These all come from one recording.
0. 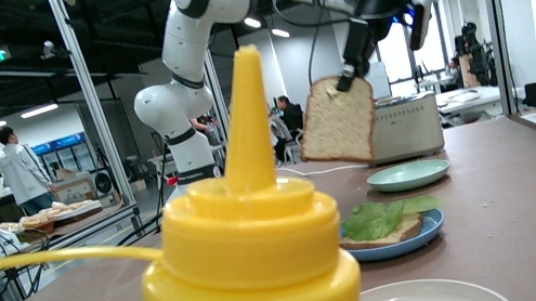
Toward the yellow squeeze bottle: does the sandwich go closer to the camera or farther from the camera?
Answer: closer
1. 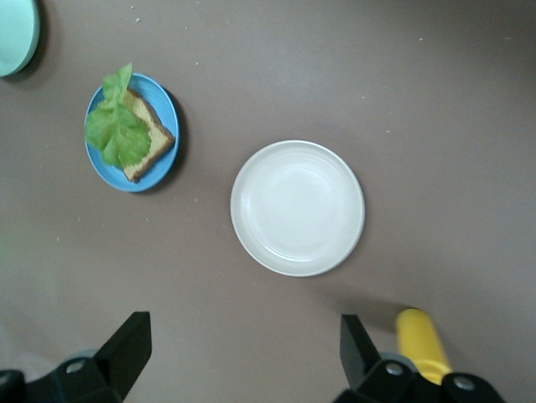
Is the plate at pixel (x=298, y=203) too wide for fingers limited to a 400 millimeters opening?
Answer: nope
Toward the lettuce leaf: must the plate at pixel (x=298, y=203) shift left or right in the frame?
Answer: left
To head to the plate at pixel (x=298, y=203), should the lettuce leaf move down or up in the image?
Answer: down
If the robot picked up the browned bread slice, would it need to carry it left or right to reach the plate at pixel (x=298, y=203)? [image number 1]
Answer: right
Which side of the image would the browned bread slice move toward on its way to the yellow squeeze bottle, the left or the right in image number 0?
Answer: left
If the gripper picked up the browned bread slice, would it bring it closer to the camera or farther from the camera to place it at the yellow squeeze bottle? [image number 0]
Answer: closer
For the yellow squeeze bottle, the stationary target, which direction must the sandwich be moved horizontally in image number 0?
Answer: left
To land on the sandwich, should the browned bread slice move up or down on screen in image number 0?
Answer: down
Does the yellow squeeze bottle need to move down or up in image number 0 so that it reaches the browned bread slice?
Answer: up
